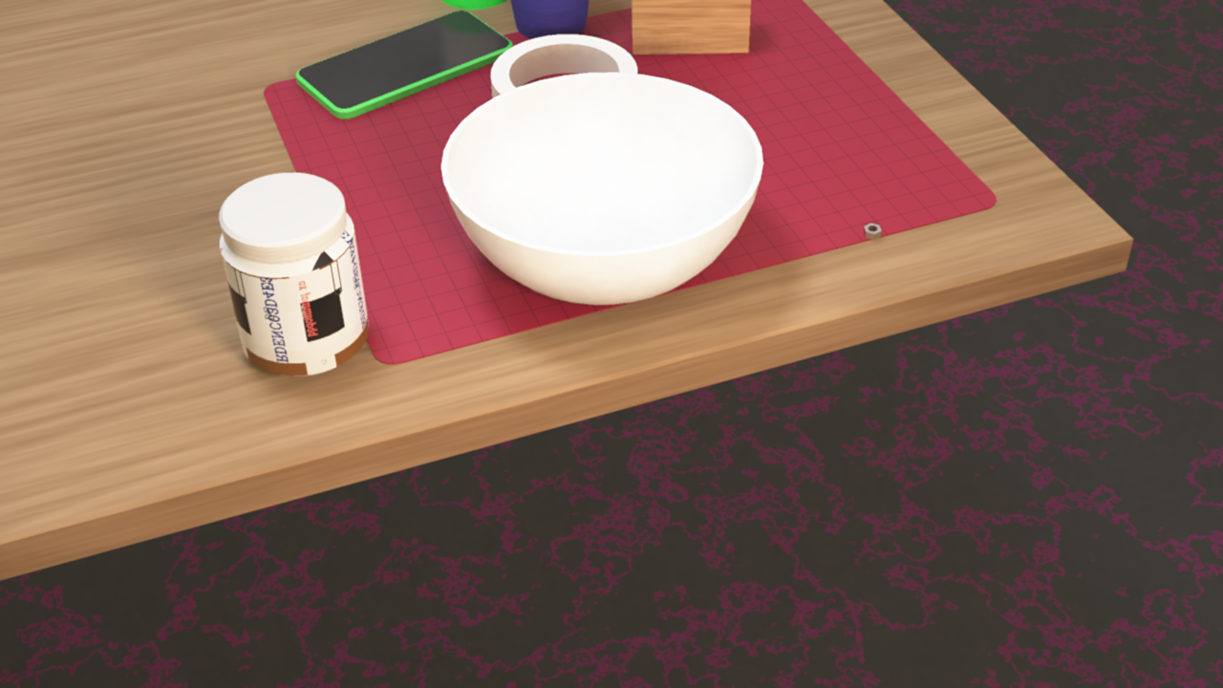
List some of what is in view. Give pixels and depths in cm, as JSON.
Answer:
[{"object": "bowl", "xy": [602, 183], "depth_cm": 100.2}, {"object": "phone", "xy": [402, 64], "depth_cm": 112.6}]

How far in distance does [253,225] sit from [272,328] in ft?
0.19

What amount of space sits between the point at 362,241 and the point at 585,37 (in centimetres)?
24.5

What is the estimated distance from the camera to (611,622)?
1760mm

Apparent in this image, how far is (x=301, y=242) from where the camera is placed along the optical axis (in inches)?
32.60

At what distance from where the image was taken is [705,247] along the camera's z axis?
87.3 centimetres

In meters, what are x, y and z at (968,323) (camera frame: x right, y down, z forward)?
(0.482, -0.028, 2.136)

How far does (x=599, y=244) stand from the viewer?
0.97 m

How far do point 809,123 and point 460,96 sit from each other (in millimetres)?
244

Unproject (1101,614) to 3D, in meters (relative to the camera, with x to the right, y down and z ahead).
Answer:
(0.544, 0.301, 1.757)

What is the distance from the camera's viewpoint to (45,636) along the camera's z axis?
5.768 ft

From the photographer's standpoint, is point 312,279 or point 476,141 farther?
point 476,141

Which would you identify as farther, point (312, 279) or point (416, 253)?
point (416, 253)

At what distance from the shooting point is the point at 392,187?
1026mm

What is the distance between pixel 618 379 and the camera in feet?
2.92

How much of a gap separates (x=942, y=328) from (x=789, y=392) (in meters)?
0.25

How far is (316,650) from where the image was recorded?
1.74 metres

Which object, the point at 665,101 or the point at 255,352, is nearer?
the point at 255,352
